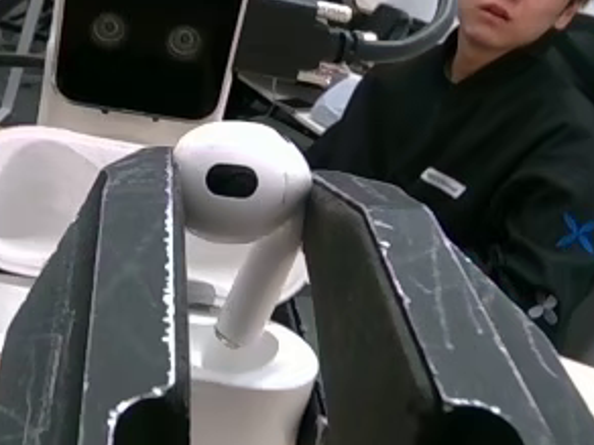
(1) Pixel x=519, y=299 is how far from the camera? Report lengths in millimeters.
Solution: 1008
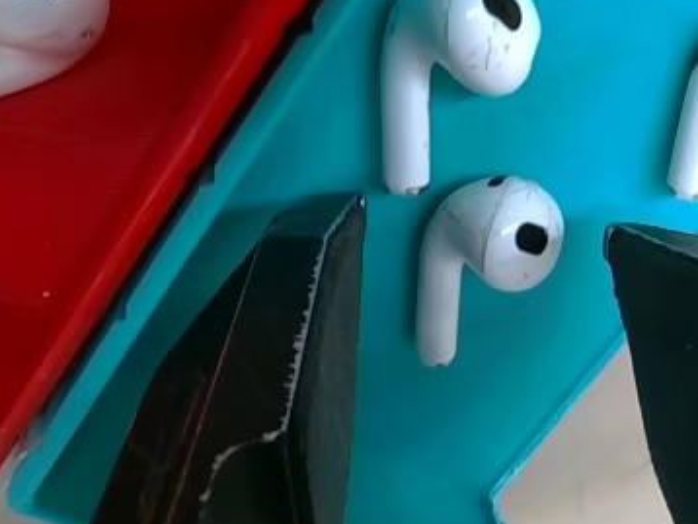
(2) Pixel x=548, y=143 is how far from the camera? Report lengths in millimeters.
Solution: 102
